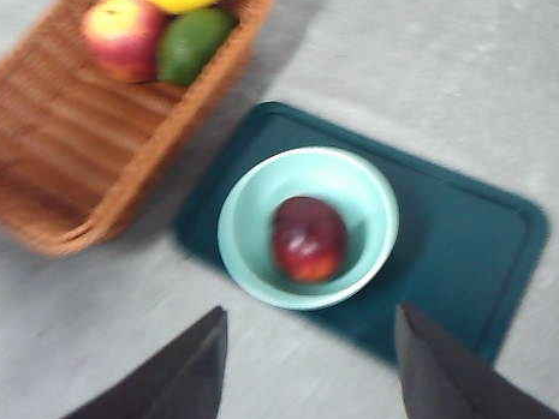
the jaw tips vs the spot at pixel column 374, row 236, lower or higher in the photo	lower
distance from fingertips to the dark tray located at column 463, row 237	31 centimetres
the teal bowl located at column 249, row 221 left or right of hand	left
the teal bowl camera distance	41 centimetres
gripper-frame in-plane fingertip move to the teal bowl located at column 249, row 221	left 4 centimetres and down 10 centimetres
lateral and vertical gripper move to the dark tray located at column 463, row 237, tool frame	right 12 centimetres and down 11 centimetres
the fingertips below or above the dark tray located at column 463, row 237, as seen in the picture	below
